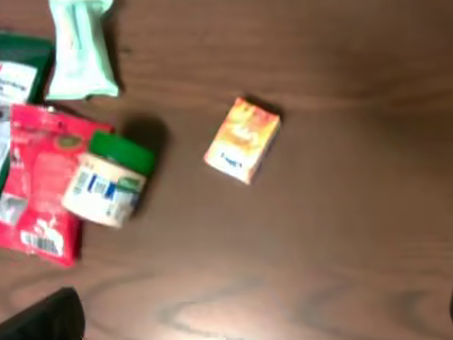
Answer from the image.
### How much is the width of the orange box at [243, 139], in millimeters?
approx. 55 mm

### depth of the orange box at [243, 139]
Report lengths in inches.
approx. 14.5 in

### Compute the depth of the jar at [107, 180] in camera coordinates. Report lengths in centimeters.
approx. 34.1 cm

